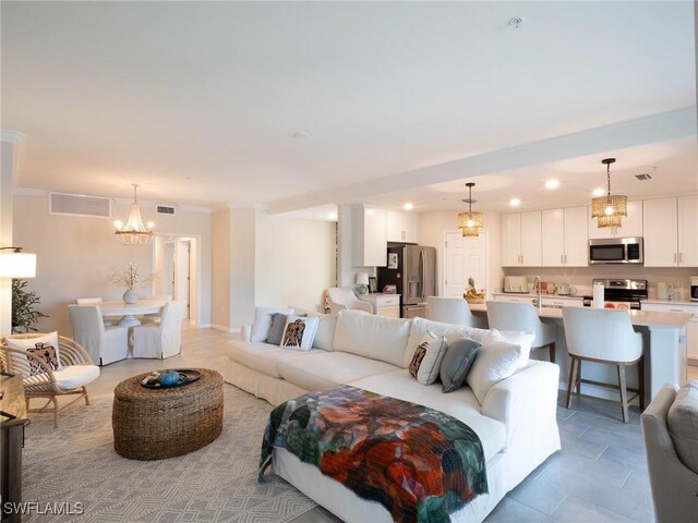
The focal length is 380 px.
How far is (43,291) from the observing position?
6.39m

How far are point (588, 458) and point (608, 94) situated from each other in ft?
8.65

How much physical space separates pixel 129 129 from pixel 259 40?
2037mm

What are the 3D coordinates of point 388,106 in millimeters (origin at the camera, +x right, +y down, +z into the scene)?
(314, -1225, 2996)

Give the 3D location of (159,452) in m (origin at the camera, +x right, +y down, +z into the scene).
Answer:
(-1.35, 1.37, 2.71)

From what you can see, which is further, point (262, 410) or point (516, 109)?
point (262, 410)

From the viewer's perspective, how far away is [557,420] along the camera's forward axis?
341 centimetres

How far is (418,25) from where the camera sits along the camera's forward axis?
6.57ft

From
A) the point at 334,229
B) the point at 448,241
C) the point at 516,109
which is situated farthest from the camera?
the point at 334,229

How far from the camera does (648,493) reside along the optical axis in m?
2.30

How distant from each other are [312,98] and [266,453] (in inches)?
99.0

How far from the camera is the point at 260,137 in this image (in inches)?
147

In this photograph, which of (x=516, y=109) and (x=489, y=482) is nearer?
(x=489, y=482)

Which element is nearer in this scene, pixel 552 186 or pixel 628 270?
pixel 552 186

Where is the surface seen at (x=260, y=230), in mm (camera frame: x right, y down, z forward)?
(-1834, -641, 7840)

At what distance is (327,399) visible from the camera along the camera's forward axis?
2426 millimetres

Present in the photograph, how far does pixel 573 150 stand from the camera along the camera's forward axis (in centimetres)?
363

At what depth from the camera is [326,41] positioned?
2.15 meters

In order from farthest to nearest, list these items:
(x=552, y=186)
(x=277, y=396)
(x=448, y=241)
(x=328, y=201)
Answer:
(x=448, y=241), (x=328, y=201), (x=552, y=186), (x=277, y=396)

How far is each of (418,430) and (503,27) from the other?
2.16 meters

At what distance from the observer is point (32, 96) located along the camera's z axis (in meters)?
2.86

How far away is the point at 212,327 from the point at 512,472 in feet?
23.7

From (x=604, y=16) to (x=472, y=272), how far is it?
5.74 metres
